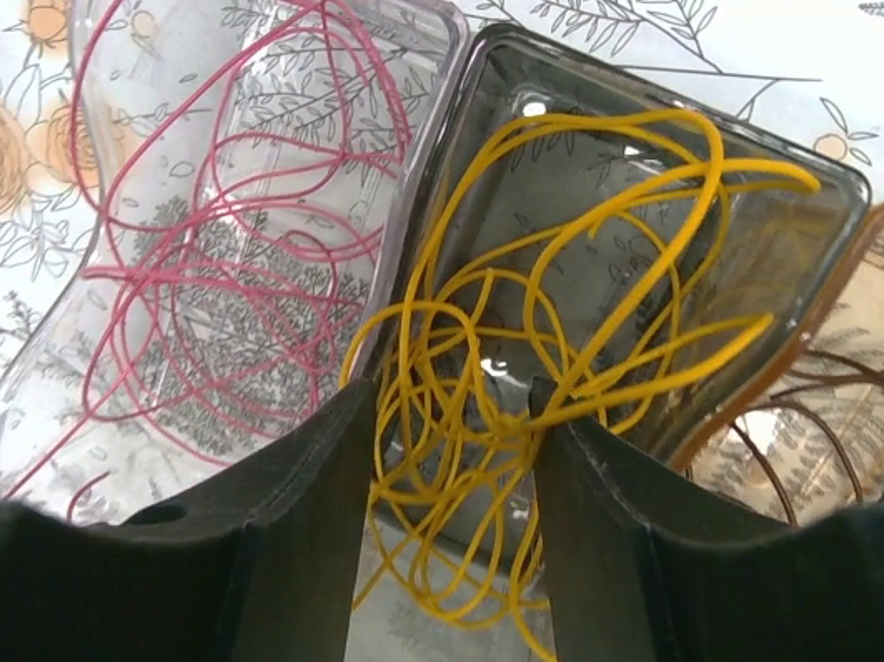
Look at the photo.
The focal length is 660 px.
**Question:** If we only count the gripper's forward direction, how far is the flowery cloth @ (826, 24) from the fingertips? Report lengths in cm. Answer in JSON.
**Answer:** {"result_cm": 8.7}

**Question:** To get my fingers lined up with the flowery cloth @ (826, 24), which way and how far do I move sideways? Report lengths in cm. Answer in JSON. Positive means right.
**Answer:** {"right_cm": 9.8}

